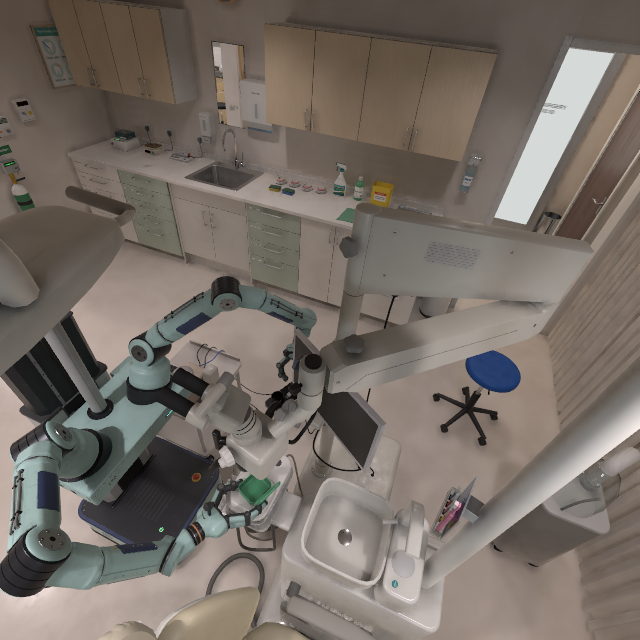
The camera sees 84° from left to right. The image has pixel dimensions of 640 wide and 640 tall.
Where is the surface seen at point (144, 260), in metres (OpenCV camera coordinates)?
(-1.842, -0.624, 3.695)

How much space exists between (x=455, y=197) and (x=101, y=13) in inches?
121.73

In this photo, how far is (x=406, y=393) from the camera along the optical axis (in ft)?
8.847

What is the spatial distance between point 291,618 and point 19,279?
167.9 cm

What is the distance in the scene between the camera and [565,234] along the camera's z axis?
12.347 ft

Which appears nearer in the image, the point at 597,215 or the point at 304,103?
the point at 304,103

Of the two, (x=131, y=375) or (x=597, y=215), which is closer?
(x=131, y=375)

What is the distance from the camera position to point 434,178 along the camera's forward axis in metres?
2.837

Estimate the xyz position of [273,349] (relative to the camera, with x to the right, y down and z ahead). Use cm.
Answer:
(-38.6, 24.5, 292.0)

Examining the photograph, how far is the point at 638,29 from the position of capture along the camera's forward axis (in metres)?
1.969

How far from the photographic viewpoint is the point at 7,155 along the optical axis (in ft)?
9.506

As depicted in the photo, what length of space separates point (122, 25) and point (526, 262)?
343.4 centimetres

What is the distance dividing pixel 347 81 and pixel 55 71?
2596mm

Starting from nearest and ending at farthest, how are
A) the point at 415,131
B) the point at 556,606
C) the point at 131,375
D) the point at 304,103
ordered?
1. the point at 131,375
2. the point at 556,606
3. the point at 415,131
4. the point at 304,103

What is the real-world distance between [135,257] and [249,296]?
10.086ft

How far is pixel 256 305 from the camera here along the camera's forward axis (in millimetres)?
1252

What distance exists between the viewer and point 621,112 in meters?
3.542

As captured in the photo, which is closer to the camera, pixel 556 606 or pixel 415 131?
pixel 556 606

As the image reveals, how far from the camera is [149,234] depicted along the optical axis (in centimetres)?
361.0

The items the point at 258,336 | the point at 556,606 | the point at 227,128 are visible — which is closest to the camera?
the point at 556,606

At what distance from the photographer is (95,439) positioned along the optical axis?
3.877ft

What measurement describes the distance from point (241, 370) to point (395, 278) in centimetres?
196.9

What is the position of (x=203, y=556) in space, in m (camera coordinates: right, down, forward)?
(-0.605, 1.228, 1.828)
